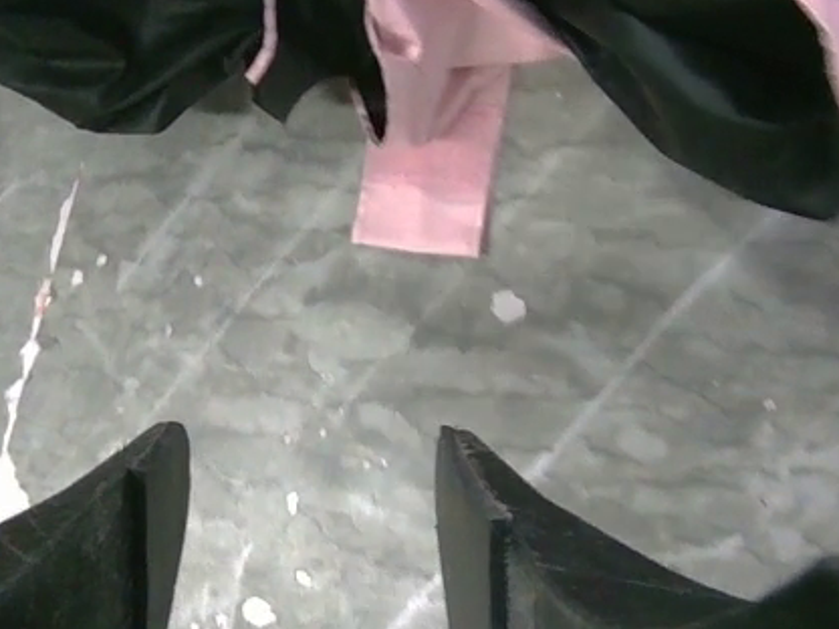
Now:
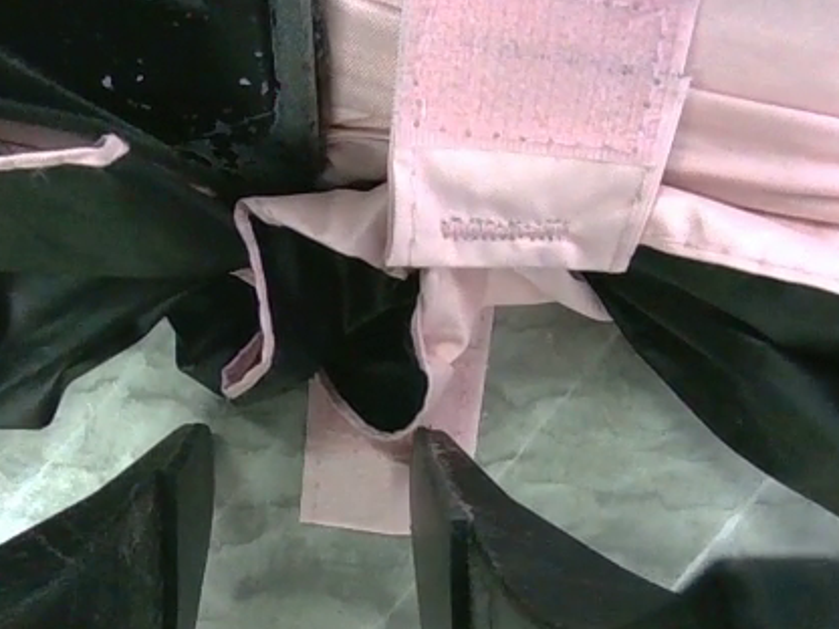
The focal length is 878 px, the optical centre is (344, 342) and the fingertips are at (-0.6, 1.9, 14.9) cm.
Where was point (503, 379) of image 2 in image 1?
[517, 132]
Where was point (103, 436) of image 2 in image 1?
[224, 178]
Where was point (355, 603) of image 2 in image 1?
[392, 313]
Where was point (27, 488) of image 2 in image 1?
[174, 215]
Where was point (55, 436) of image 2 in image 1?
[193, 178]
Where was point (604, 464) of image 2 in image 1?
[604, 206]
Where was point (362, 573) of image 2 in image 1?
[397, 288]
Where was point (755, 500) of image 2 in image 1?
[742, 242]
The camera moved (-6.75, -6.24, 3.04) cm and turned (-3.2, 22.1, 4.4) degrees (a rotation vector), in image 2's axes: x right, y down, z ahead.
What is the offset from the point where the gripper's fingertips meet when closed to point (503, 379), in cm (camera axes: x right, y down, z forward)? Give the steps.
In image 1: (517, 132)
Lens distortion: small
Corrected for the turn = (517, 132) rotated by (3.2, -22.1, -4.4) degrees = (155, 79)
Disparity in x = 155 - 503 = -348 px
Pixels from centre = 155 - 344 = -189 px
Depth = (focal length * move right - pixels from centre * move ahead) / disparity = (878 * (-6.75) - (-189) * 3.04) / (-348) = (-5926.5 - (-574.56)) / (-348) = -5351.94 / (-348) = 15.4 cm
Right of the camera = (x - centre x) * depth / focal length = (503 - 344) * 15.4 / 878 = 2.8 cm
Down from the camera = (y - centre y) * depth / focal length = (379 - 342) * 15.4 / 878 = 0.6 cm
Offset = (right, down, depth) - fingertips = (2.8, 0.6, 15.4) - (-0.6, 1.9, 14.9) = (3.4, -1.3, 0.5) cm
Between the fingers? maybe
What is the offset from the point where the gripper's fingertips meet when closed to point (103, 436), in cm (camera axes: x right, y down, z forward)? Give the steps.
In image 1: (224, 178)
Lens distortion: small
Corrected for the turn = (224, 178) rotated by (3.2, -22.1, -4.4) degrees = (-182, 124)
Disparity in y = 124 - 436 = -312 px
Pixels from centre = 124 - 342 = -218 px
Depth = (focal length * move down - pixels from centre * move ahead) / disparity = (878 * (-6.24) - (-218) * 3.04) / (-312) = (-5478.72 - (-662.72)) / (-312) = -4816 / (-312) = 15.4 cm
Right of the camera = (x - centre x) * depth / focal length = (103 - 344) * 15.4 / 878 = -4.2 cm
Down from the camera = (y - centre y) * depth / focal length = (436 - 342) * 15.4 / 878 = 1.6 cm
Offset = (right, down, depth) - fingertips = (-4.2, 1.6, 15.4) - (-0.6, 1.9, 14.9) = (-3.6, -0.3, 0.5) cm
Between the fingers? maybe
